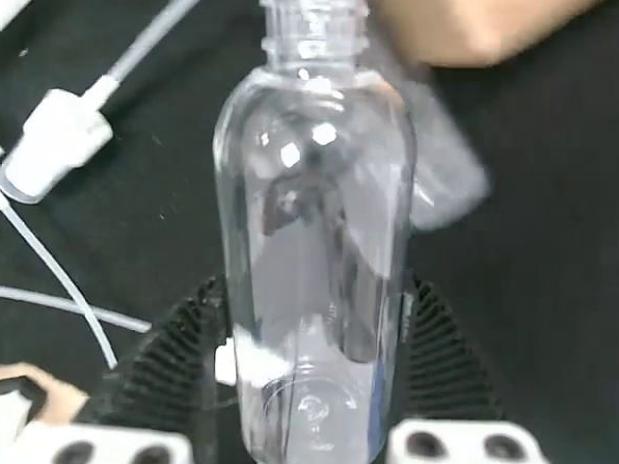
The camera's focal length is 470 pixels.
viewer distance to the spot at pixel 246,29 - 179 millimetres.
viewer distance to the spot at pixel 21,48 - 171 millimetres.
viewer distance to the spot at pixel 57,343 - 207 millimetres.
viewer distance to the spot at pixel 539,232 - 225 millimetres.
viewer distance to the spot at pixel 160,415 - 92 millimetres.
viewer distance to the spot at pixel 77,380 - 214 millimetres.
